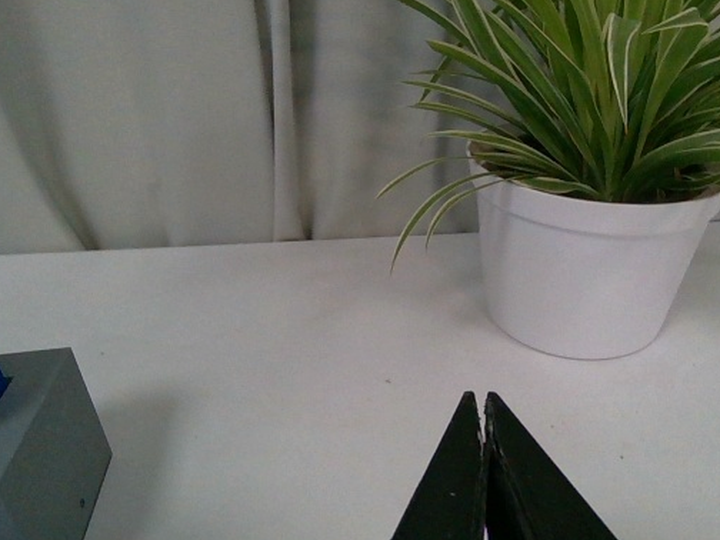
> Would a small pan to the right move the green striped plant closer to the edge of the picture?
no
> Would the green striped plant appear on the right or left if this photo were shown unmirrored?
right
